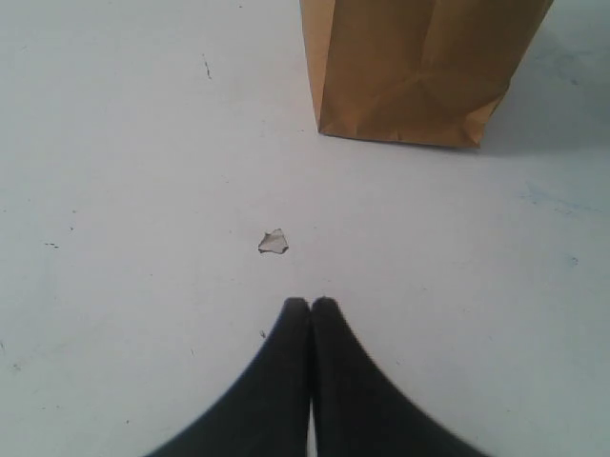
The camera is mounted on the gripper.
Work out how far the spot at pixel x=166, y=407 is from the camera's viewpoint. 24.9 cm
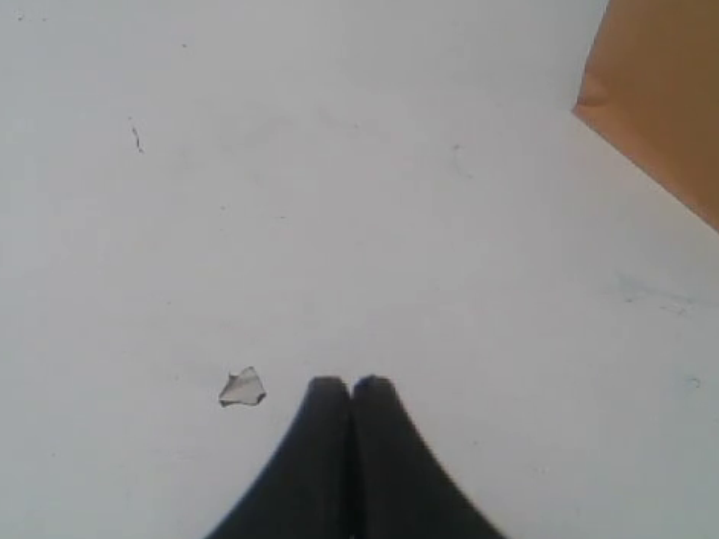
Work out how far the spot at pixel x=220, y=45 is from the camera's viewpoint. 61.0 cm
